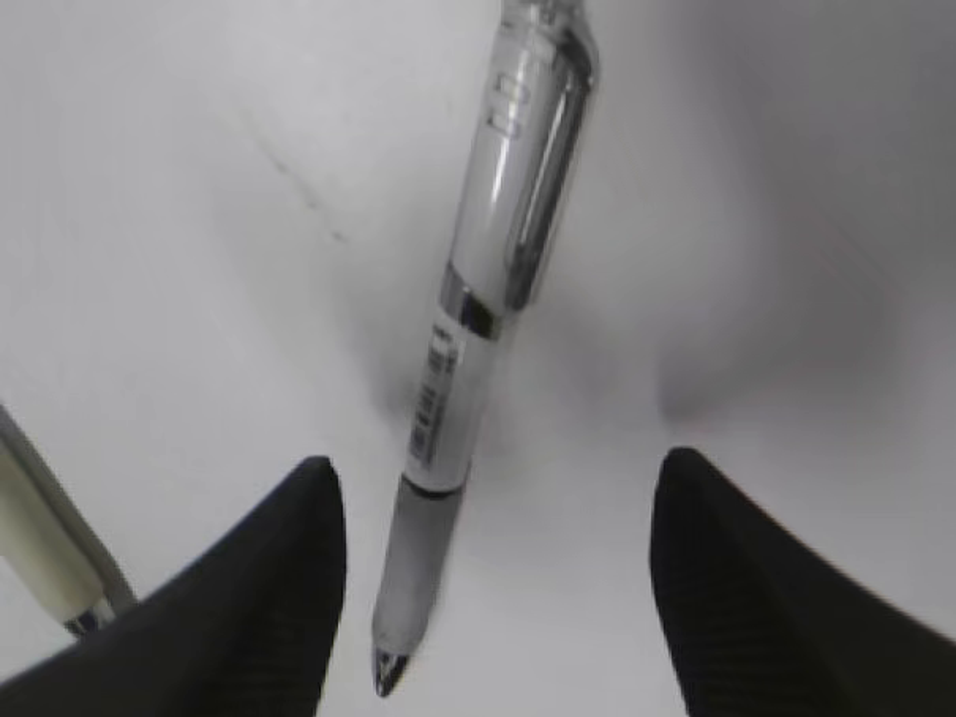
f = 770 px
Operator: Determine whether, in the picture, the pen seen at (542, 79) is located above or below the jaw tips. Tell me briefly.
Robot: The pen seen at (542, 79) appears above the jaw tips in the picture.
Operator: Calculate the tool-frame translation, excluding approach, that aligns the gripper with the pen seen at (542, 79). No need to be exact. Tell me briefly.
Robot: The gripper should go 1cm to the right and 6cm up.
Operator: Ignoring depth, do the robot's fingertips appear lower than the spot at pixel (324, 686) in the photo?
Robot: No.
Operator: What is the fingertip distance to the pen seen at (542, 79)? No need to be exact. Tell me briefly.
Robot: The fingertips are 6cm from the pen seen at (542, 79).
